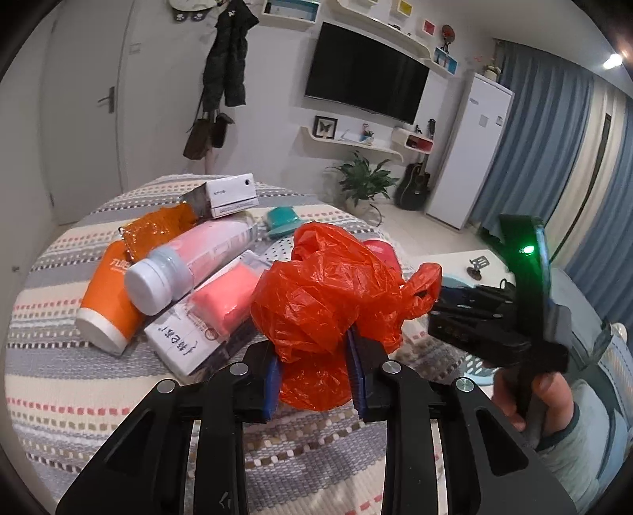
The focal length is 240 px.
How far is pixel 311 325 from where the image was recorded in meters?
0.093

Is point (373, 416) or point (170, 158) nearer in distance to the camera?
point (373, 416)

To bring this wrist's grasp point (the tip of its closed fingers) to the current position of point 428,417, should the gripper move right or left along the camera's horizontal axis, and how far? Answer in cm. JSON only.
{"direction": "right", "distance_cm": 3.0}

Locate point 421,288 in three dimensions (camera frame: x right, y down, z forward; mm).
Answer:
(55, 14, 120)

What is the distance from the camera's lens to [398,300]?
4.52 inches

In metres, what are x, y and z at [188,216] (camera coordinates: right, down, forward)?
(-0.147, -0.052, 0.249)

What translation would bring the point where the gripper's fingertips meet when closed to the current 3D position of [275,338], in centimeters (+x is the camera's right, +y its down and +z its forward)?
(-1.6, -0.5, -3.9)

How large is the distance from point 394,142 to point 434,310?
228.6 centimetres

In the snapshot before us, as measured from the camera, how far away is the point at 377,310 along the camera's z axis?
0.369ft

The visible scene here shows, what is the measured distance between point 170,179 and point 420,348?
52.4cm

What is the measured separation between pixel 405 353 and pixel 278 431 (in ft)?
0.506

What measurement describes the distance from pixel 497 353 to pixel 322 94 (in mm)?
1877

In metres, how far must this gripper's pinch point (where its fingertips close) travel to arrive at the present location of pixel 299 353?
0.036

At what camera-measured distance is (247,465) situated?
12.4cm

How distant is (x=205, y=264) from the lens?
0.193m

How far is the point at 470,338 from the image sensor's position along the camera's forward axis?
14.1 cm

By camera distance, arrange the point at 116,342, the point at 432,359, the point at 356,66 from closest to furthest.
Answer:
1. the point at 116,342
2. the point at 432,359
3. the point at 356,66

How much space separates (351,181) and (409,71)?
1.178m

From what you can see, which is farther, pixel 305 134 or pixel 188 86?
pixel 305 134

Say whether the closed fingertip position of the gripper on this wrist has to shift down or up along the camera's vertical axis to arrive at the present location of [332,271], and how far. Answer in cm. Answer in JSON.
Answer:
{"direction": "up", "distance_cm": 3.1}

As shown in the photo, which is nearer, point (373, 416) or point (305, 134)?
point (373, 416)

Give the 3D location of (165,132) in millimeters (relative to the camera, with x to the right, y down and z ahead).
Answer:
(-1063, -908, 1280)

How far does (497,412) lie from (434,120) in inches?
107.60

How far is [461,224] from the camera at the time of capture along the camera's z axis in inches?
91.79

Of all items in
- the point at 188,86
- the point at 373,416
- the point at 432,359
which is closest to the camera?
the point at 373,416

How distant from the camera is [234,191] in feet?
0.772

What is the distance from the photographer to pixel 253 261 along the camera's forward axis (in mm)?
231
